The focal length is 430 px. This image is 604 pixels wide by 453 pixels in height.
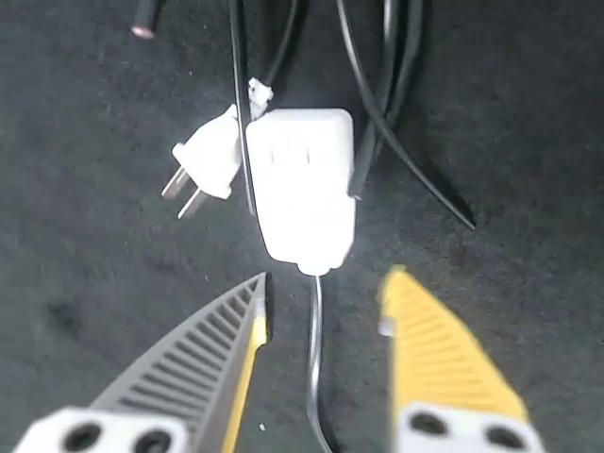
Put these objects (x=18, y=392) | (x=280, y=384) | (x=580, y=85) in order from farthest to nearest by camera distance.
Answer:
(x=18, y=392) → (x=280, y=384) → (x=580, y=85)

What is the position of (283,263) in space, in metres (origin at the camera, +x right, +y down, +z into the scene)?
(-0.008, 0.016, 0.184)

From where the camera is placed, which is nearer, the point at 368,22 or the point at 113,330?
the point at 368,22

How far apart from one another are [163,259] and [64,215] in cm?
4.9

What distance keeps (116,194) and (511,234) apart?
0.163 m

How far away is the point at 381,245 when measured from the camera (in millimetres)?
173

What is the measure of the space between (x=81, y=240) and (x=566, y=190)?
0.663 ft

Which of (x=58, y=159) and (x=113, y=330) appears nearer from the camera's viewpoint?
(x=58, y=159)

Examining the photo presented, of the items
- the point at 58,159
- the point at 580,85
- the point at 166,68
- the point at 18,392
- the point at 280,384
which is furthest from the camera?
the point at 18,392

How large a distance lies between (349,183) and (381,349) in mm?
86

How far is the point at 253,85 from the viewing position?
15.2 cm

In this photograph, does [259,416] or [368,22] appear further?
[259,416]

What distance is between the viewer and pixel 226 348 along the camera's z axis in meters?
0.097

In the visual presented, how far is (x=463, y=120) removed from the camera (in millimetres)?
150

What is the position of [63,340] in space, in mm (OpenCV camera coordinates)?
(-123, 58, 223)

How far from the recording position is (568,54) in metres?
0.137

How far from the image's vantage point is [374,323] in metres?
0.188

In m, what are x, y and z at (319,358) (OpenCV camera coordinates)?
(0.008, 0.059, 0.193)

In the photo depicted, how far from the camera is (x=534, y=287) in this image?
0.168 metres

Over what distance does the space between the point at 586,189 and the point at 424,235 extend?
0.189 feet

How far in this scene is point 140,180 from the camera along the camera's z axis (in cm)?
18.1

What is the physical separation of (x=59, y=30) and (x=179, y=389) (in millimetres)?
151

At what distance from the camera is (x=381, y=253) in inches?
6.85
